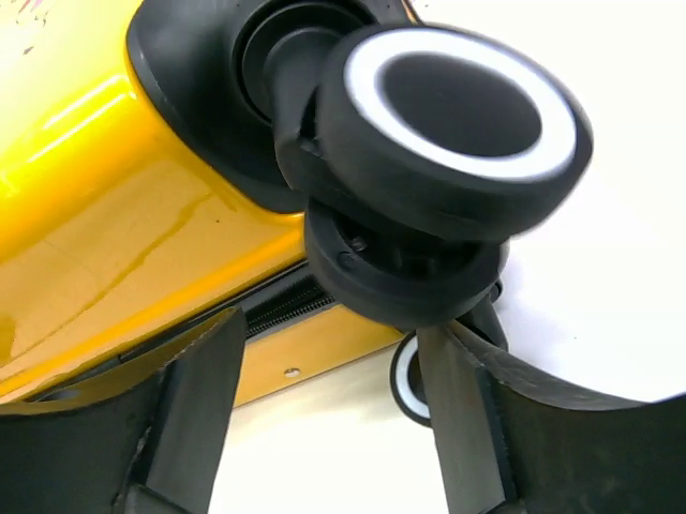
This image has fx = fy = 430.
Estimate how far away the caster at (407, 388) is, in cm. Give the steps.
True size: about 4.1 cm
Edges: (400, 343), (413, 420)
Size in the image = sqrt((413 - 400)^2 + (420 - 343)^2) = 78 px
Depth = focal length * true size / size in the image = 430 * 4.1 / 78 = 22.6 cm
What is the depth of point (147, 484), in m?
0.079
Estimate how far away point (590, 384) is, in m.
0.215
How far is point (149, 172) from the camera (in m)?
0.127
